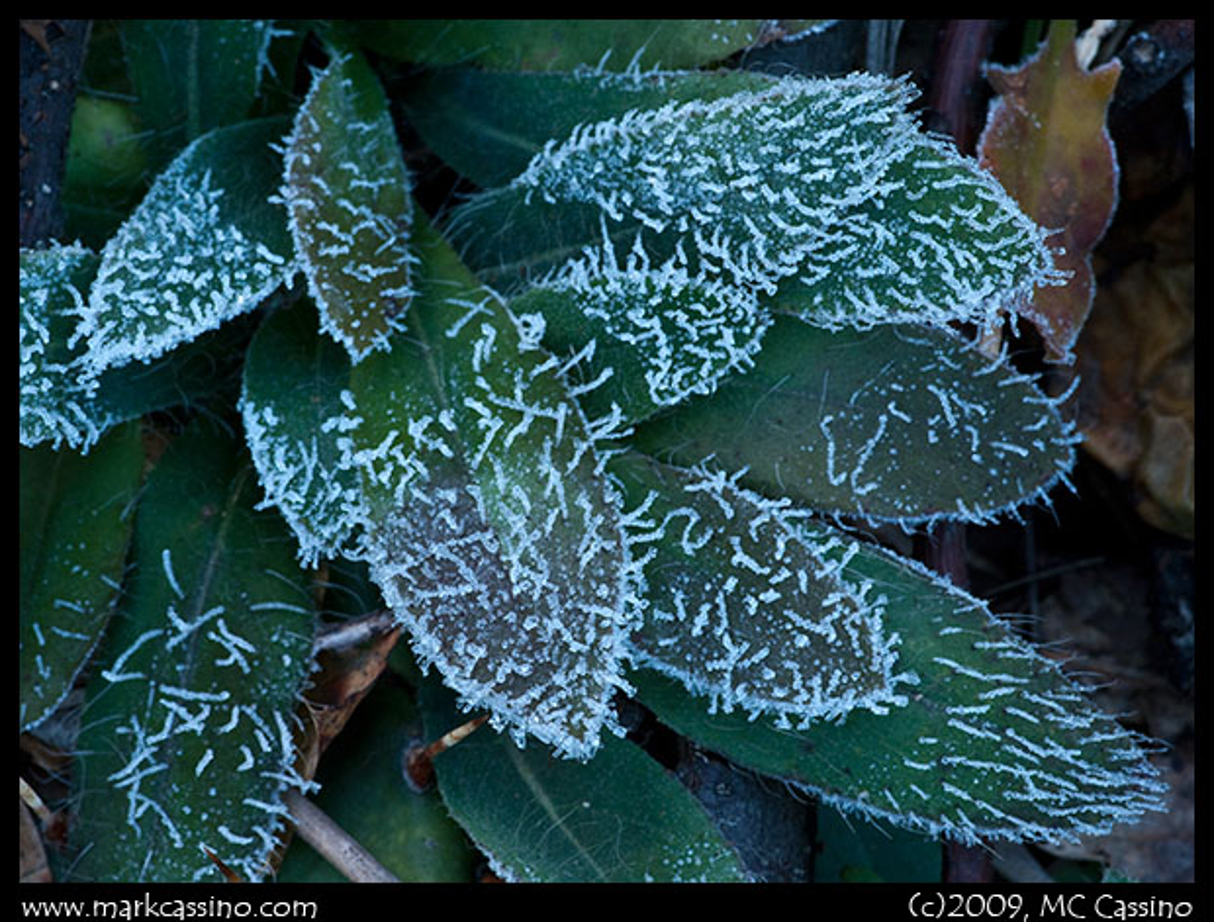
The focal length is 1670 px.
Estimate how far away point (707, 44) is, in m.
0.194
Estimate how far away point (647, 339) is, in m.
0.175
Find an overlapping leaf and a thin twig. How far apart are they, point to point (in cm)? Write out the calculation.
Overlapping leaf: at (946, 731), depth ≈ 18.0 cm
Thin twig: at (335, 842), depth ≈ 19.0 cm
Offset in the image plane ≈ 6.9 cm
Depth offset = 19.0 - 18.0 = 1.0 cm
Total distance = √(offset in the image plane² + depth offset²) = √(6.9² + 1.0²) = 7.0 cm
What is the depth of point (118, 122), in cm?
20.3
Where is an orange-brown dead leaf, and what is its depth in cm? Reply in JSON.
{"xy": [1056, 169], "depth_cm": 20.6}
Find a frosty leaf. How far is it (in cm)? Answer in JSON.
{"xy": [488, 509], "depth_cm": 16.9}
